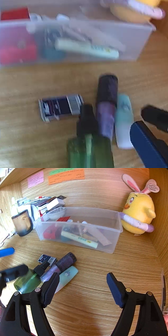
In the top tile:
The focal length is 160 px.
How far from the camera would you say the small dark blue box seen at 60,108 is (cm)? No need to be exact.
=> 18 cm.
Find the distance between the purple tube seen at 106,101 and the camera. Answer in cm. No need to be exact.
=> 17 cm.
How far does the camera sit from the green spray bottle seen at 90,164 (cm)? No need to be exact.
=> 11 cm.
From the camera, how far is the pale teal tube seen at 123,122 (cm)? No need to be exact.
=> 17 cm.
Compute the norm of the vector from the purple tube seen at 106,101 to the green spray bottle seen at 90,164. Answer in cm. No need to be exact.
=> 8 cm.
